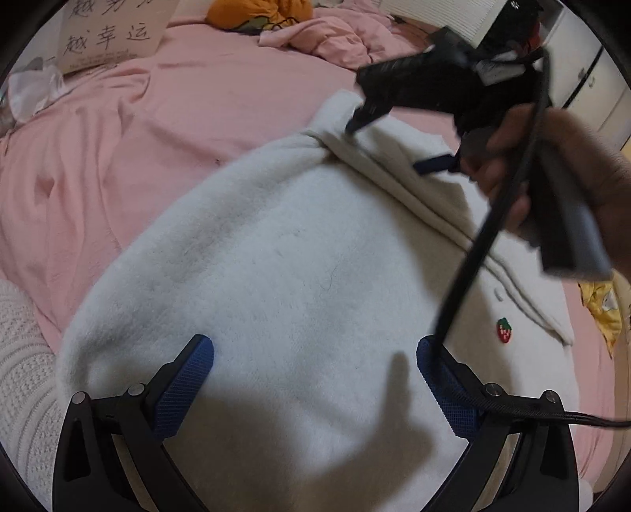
Identify the one closer to the camera: the pink bedsheet at (197, 102) or the surface at (224, 467).
(A) the surface at (224, 467)
(B) the pink bedsheet at (197, 102)
(A)
Identify the one closer to the camera: the surface at (336, 396) or the white fleece garment at (284, 252).
(A) the surface at (336, 396)
(B) the white fleece garment at (284, 252)
(A)
Identify the one closer to the camera: the surface at (451, 402) or the surface at (394, 184).
(A) the surface at (451, 402)
(B) the surface at (394, 184)
(A)
Identify the one closer to the camera: the surface at (329, 123) or the surface at (223, 320).
(A) the surface at (329, 123)
(B) the surface at (223, 320)
(B)
Say the depth of the surface at (204, 298).
(A) 2.4 centimeters
(B) 4.8 centimeters
(C) 9.7 centimeters
(C)
If you stretched a string from the surface at (223, 320) straight to the white fleece garment at (284, 252), how long would it be?
(A) 9.0 centimeters
(B) 4.7 centimeters
(C) 1.3 centimeters
(D) 2.4 centimeters
(B)
What's the distance between the surface at (204, 298) and the pink bedsheet at (197, 102)?
(A) 4.1 centimeters
(B) 21.7 centimeters
(C) 7.2 centimeters
(D) 12.5 centimeters
(B)
The surface at (224, 467) from the surface at (394, 184), distance?
(A) 21.3 centimeters
(B) 11.4 centimeters
(A)
